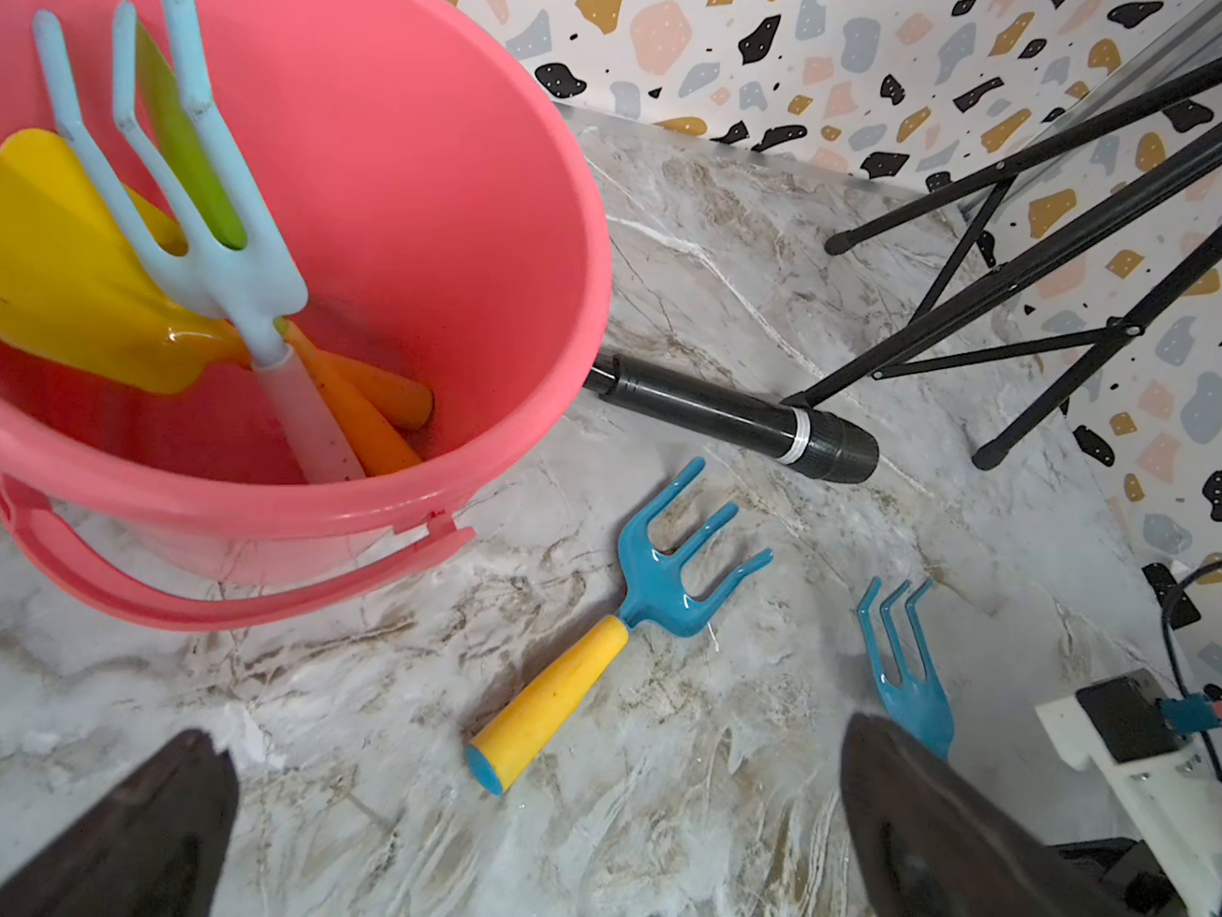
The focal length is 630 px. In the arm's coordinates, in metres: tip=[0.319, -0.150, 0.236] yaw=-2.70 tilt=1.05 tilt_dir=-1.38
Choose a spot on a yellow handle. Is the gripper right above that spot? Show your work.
Yellow handle: at (533, 717)
Spot straight below the gripper: (337, 781)
Offset right in the picture ~ 0.084 m
Offset up in the picture ~ 0.025 m
Picture right, in the arm's axes = (cos(yaw), sin(yaw)) = (cos(-2.70), sin(-2.70)) = (-0.904, -0.427)
Picture up, in the arm's axes = (-sin(yaw), cos(yaw)) = (0.427, -0.904)
Move = offset right * picture right + offset up * picture up = 0.084 * (-0.904, -0.427) + 0.025 * (0.427, -0.904) = (-0.065, -0.058) m
New position = tip + move = (0.319, -0.150) + (-0.065, -0.058) = (0.254, -0.208) m
Distance to move = sqrt((-0.065)**2 + (-0.058)**2) = 0.087 m
Lined up (within 0.02 m)? 0.087 >= 0.02, so no
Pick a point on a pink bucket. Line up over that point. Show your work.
Pink bucket: at (408, 147)
Spot straight below the gripper: (337, 781)
Offset right in the picture ~ -0.021 m, ignoring height (the point only appears right of the landing spot because of the viewpoint)
Offset up in the picture ~ 0.224 m
Picture right, in the arm's axes = (cos(yaw), sin(yaw)) = (cos(-2.70), sin(-2.70)) = (-0.904, -0.427)
Picture up, in the arm's axes = (-sin(yaw), cos(yaw)) = (0.427, -0.904)
Move = offset right * picture right + offset up * picture up = -0.021 * (-0.904, -0.427) + 0.224 * (0.427, -0.904) = (0.115, -0.194) m
New position = tip + move = (0.319, -0.150) + (0.115, -0.194) = (0.434, -0.344) m
Distance to move = sqrt(0.115**2 + (-0.194)**2) = 0.226 m
Lined up before moving (within 0.02 m)? 0.226 >= 0.02, so no
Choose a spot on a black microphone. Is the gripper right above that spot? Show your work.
Black microphone: at (807, 439)
Spot straight below the gripper: (337, 781)
Offset right in the picture ~ 0.271 m
Offset up in the picture ~ 0.185 m
Picture right, in the arm's axes = (cos(yaw), sin(yaw)) = (cos(-2.70), sin(-2.70)) = (-0.904, -0.427)
Picture up, in the arm's axes = (-sin(yaw), cos(yaw)) = (0.427, -0.904)
Move = offset right * picture right + offset up * picture up = 0.271 * (-0.904, -0.427) + 0.185 * (0.427, -0.904) = (-0.166, -0.283) m
New position = tip + move = (0.319, -0.150) + (-0.166, -0.283) = (0.153, -0.433) m
Distance to move = sqrt((-0.166)**2 + (-0.283)**2) = 0.328 m
Lined up (within 0.02 m)? 0.328 >= 0.02, so no
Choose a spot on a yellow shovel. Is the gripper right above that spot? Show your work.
Yellow shovel: at (58, 291)
Spot straight below the gripper: (337, 781)
Offset right in the picture ~ -0.125 m
Offset up in the picture ~ 0.131 m
Picture right, in the arm's axes = (cos(yaw), sin(yaw)) = (cos(-2.70), sin(-2.70)) = (-0.904, -0.427)
Picture up, in the arm's axes = (-sin(yaw), cos(yaw)) = (0.427, -0.904)
Move = offset right * picture right + offset up * picture up = -0.125 * (-0.904, -0.427) + 0.131 * (0.427, -0.904) = (0.169, -0.065) m
New position = tip + move = (0.319, -0.150) + (0.169, -0.065) = (0.488, -0.215) m
Distance to move = sqrt(0.169**2 + (-0.065)**2) = 0.181 m
Lined up (within 0.02 m)? 0.181 >= 0.02, so no
